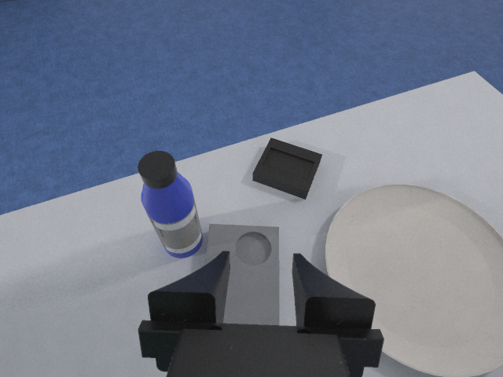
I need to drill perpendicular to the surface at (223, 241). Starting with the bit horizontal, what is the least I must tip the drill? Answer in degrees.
90

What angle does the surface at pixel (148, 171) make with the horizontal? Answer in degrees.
0

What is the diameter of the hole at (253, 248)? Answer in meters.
0.040

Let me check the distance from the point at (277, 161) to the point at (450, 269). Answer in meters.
0.240

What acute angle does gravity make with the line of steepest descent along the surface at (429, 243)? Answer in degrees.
90

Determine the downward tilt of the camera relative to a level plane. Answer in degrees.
57

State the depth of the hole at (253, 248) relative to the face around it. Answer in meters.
0.008

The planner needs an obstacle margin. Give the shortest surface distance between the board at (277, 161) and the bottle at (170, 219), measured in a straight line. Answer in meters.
0.096

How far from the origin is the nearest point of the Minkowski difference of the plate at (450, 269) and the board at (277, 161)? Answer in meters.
0.043

